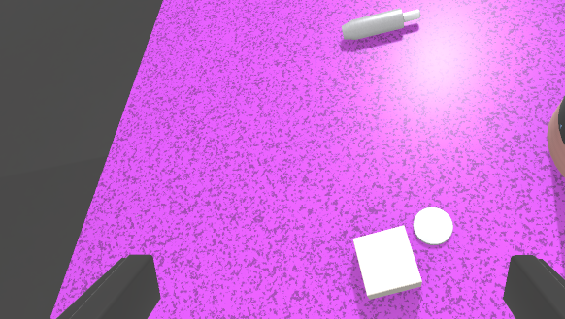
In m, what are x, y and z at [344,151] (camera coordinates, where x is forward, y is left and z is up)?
(0.198, -0.033, 0.004)

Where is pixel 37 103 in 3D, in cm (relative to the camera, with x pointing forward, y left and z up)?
(170.4, 100.7, 23.0)

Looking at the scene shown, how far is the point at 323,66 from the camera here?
0.750ft

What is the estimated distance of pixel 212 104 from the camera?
0.240 metres

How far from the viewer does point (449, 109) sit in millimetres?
191

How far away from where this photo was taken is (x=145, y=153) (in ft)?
0.777

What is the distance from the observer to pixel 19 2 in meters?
2.110

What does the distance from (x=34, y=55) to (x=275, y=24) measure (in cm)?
198.6

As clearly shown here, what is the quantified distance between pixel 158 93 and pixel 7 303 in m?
1.390

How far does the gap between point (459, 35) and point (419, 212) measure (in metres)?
0.114

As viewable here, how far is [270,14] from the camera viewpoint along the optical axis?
26.3cm

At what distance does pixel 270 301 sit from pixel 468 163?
0.117 m

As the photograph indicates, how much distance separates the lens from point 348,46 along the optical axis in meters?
0.230

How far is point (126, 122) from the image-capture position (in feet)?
0.831
